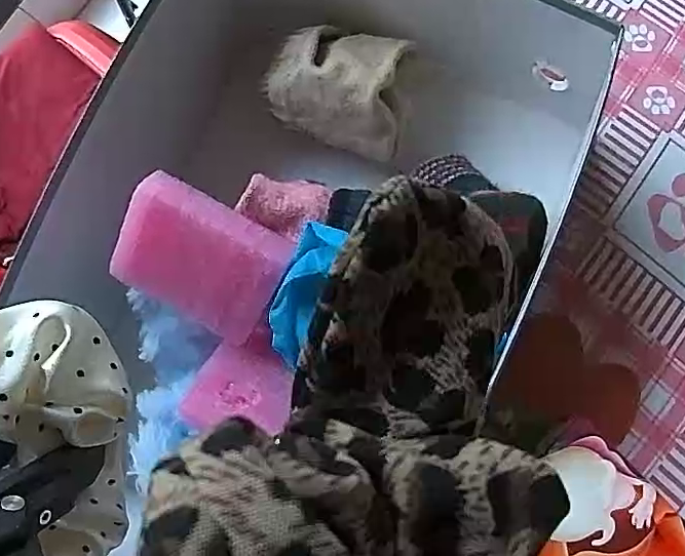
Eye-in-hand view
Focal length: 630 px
the spot at pixel (x=56, y=115) depth from viewpoint: 69.1 centimetres
the leopard-print scarf near (x=327, y=551) depth from viewpoint: 5.9 centimetres
the spot at pixel (x=293, y=281) depth from viewpoint: 24.1 centimetres
the spot at pixel (x=144, y=145) depth from viewpoint: 30.5 centimetres
the spot at pixel (x=406, y=162) depth from viewpoint: 32.5 centimetres
the spot at pixel (x=40, y=330) depth from viewpoint: 16.9 centimetres
the spot at pixel (x=103, y=354) z distance from camera: 18.7 centimetres
the spot at pixel (x=219, y=544) camera range: 5.8 centimetres
